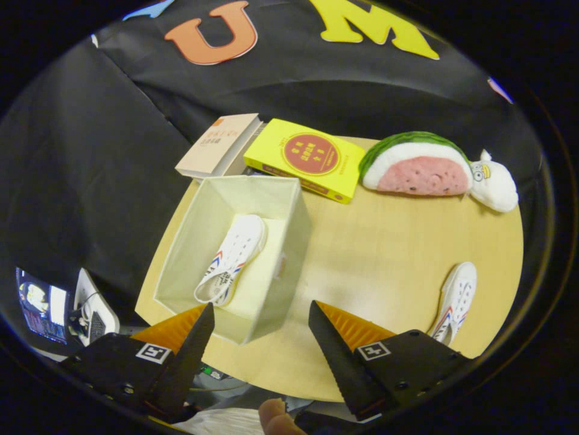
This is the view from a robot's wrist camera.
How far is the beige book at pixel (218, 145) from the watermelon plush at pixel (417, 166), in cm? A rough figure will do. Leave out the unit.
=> 51
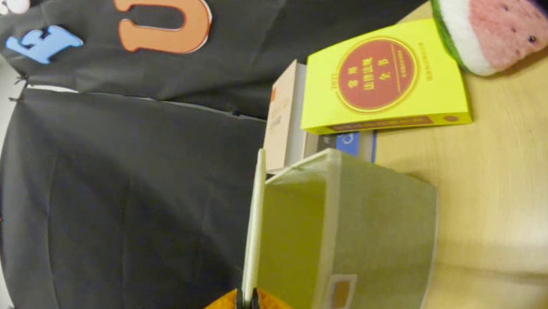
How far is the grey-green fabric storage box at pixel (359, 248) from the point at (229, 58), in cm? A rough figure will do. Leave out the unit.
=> 67
